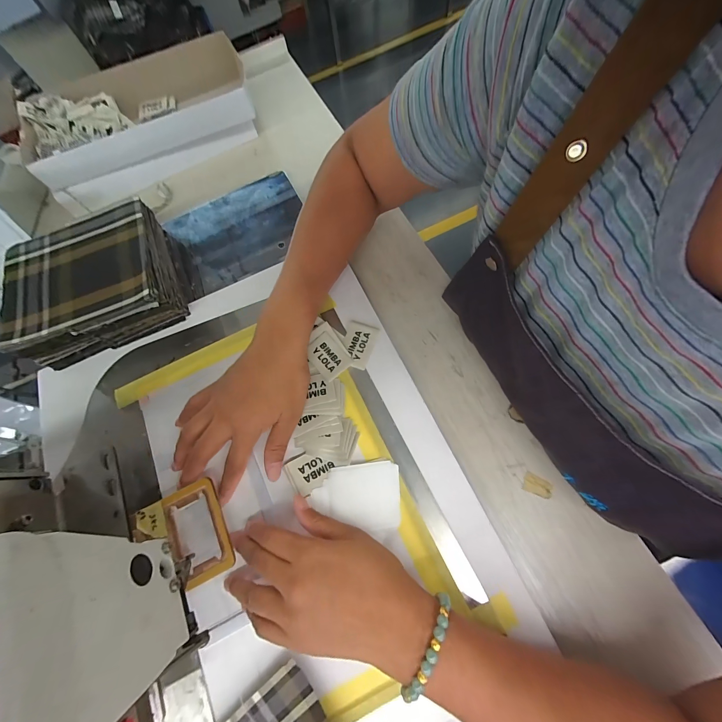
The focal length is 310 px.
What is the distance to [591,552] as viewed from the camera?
277 millimetres

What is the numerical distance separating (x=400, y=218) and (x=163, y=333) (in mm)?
326

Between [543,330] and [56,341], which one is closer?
[543,330]

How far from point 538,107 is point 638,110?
0.166 feet

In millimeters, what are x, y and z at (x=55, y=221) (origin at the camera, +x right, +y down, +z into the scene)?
(-488, -223, 491)

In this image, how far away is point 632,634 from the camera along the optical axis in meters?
0.25

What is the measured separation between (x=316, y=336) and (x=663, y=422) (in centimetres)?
28.3

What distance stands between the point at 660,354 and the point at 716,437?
4.9 centimetres

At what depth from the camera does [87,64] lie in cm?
165.4

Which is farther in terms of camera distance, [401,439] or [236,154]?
[236,154]

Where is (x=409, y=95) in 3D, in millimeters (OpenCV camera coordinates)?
(40, -220, 255)

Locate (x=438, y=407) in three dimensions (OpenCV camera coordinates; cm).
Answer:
(8.2, 4.9, 32.5)

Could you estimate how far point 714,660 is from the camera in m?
0.24

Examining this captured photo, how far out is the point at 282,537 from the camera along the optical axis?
0.25 meters

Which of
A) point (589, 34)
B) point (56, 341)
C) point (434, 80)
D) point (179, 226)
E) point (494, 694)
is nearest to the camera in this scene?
point (589, 34)

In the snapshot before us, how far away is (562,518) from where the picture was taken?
0.938ft

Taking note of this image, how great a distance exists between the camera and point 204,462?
0.947 ft

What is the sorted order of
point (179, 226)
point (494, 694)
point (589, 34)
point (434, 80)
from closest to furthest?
1. point (589, 34)
2. point (494, 694)
3. point (434, 80)
4. point (179, 226)

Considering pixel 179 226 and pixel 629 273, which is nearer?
pixel 629 273

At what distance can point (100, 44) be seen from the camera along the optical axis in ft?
4.60

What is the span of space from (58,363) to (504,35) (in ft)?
1.68

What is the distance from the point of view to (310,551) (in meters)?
0.23
